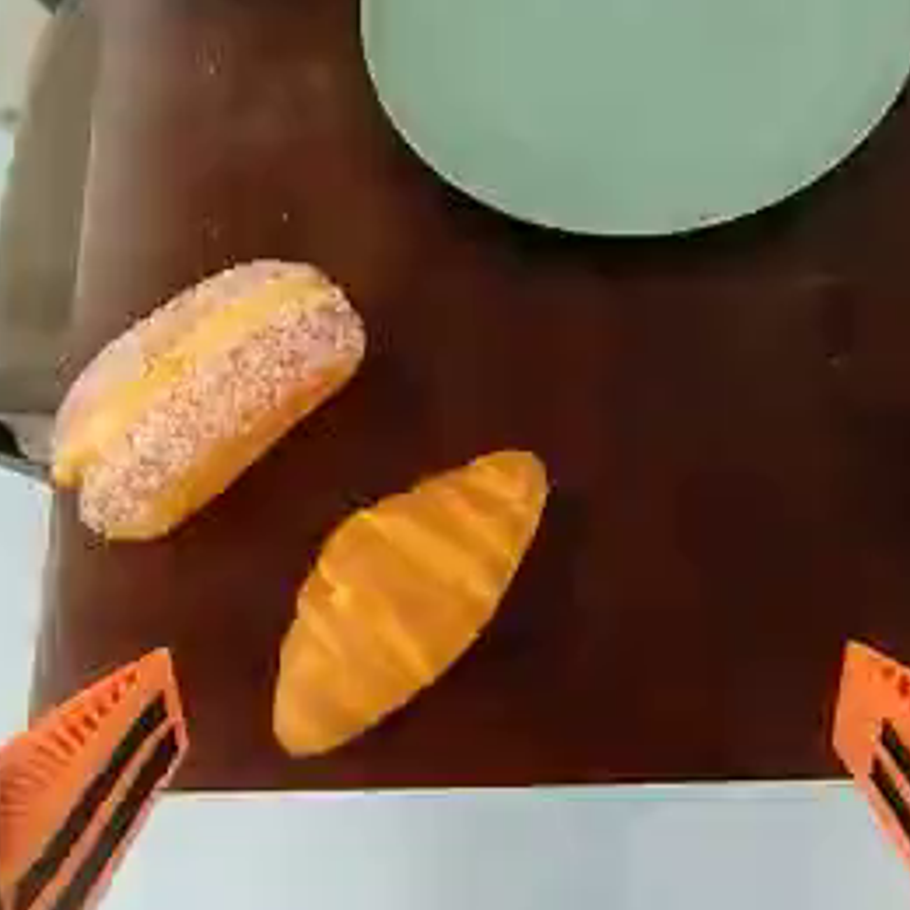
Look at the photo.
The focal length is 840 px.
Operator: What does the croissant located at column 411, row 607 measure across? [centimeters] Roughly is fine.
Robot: roughly 7cm
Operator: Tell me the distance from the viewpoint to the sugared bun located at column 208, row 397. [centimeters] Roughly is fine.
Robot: Looks like 31cm.
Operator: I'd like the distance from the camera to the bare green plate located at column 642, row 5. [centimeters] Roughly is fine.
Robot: About 39cm.
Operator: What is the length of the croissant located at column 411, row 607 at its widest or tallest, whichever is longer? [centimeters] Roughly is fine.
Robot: I'd say 14cm.
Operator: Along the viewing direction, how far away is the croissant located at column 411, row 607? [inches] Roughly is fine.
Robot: I'd say 12in.
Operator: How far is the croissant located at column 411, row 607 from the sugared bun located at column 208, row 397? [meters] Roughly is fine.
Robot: It comes to 0.11m.
